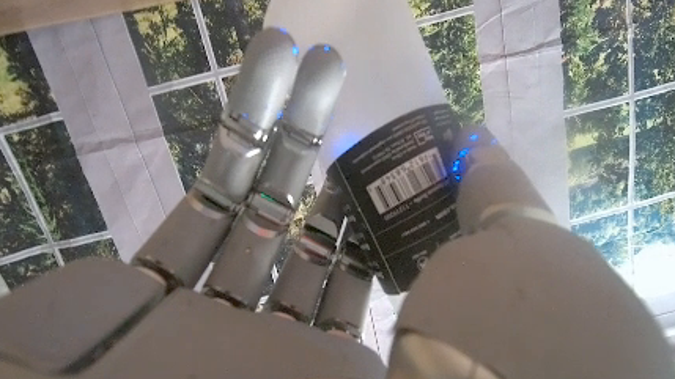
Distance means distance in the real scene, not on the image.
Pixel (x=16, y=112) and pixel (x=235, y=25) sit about 388 millimeters from each other.
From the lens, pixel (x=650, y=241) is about 717 millimeters away.
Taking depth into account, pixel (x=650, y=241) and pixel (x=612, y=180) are 158 millimeters apart.
